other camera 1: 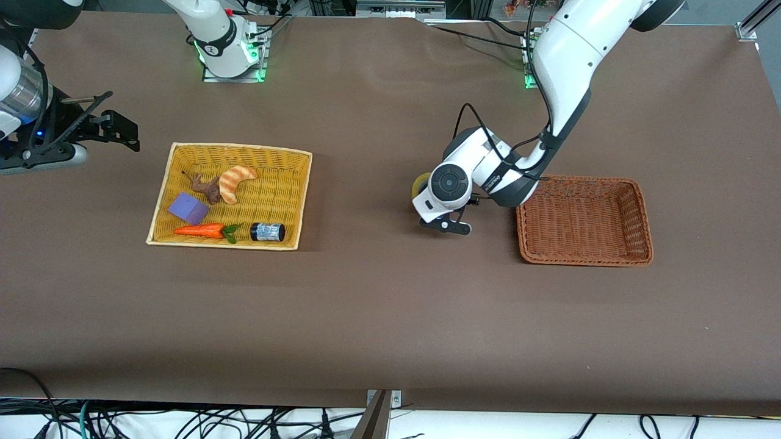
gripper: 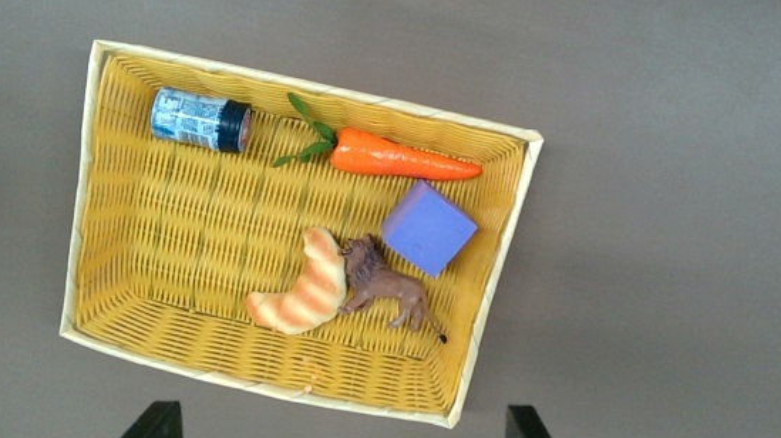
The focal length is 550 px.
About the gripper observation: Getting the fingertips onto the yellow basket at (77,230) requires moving twenty-seven centimetres to the left, one centimetre up and thirty-four centimetres forward.
